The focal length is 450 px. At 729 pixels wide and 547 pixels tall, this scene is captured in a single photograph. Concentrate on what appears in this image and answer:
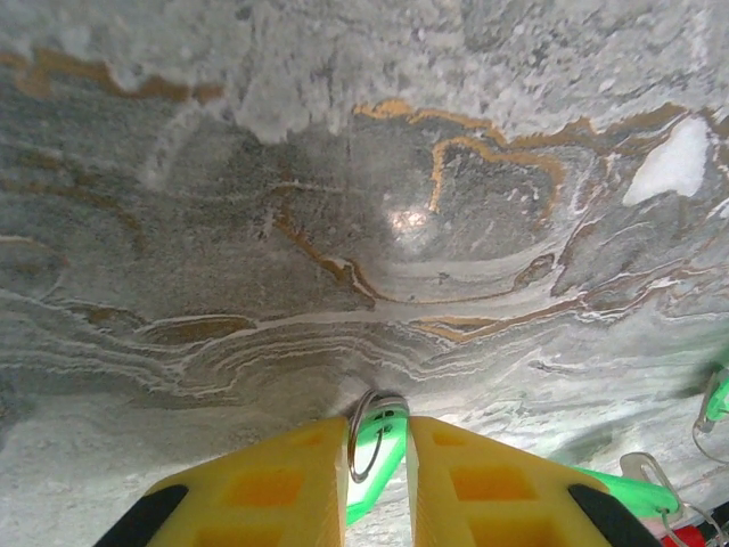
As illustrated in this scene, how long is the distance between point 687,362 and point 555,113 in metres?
0.125

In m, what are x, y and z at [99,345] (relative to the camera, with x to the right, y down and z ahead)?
(-0.040, 0.011, 0.065)

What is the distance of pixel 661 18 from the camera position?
0.220 ft

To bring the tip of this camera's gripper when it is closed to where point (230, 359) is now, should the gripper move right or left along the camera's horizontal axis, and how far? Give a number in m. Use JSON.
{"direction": "left", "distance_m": 0.025}

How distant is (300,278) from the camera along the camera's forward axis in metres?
0.071

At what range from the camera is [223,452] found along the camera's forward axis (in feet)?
0.295

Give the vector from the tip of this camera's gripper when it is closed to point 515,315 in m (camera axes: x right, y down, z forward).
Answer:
(0.031, -0.026, 0.005)

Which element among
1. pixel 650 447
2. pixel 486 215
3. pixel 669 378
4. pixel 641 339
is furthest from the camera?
pixel 650 447

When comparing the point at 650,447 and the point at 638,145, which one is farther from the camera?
the point at 650,447

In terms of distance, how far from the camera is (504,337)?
101 mm

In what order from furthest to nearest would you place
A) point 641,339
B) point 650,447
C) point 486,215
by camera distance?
point 650,447, point 641,339, point 486,215

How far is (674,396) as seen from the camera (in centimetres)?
16.4

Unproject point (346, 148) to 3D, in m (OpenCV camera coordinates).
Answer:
(-0.003, -0.017, 0.061)

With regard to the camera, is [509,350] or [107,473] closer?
[107,473]

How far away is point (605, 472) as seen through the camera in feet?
0.616

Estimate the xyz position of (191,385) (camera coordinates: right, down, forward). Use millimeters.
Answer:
(-31, 19, 76)

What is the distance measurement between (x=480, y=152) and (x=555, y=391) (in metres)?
0.085

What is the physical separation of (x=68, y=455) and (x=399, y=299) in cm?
6.3

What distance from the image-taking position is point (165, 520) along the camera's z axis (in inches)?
2.22

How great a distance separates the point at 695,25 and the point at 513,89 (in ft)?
0.110

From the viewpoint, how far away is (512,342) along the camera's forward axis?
10.4 centimetres

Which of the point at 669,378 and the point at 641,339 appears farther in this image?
the point at 669,378

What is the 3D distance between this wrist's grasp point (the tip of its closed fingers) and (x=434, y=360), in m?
0.021

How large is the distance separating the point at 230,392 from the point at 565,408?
10.3cm

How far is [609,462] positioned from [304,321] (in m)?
0.167

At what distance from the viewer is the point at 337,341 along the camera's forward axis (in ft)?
0.272

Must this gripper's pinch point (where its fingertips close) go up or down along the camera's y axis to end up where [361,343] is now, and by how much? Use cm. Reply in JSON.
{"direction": "up", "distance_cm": 2.2}
